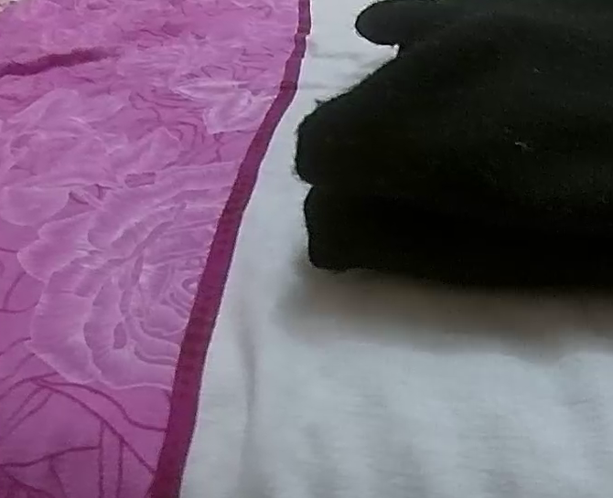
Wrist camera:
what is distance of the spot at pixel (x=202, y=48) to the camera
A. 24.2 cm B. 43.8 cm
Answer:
B.
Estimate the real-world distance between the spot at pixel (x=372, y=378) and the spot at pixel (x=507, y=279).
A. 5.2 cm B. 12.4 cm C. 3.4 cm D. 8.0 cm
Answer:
A.
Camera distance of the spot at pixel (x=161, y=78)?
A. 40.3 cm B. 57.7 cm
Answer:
A.
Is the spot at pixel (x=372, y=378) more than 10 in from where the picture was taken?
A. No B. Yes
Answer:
A.
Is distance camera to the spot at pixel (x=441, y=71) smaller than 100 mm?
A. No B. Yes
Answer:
A.
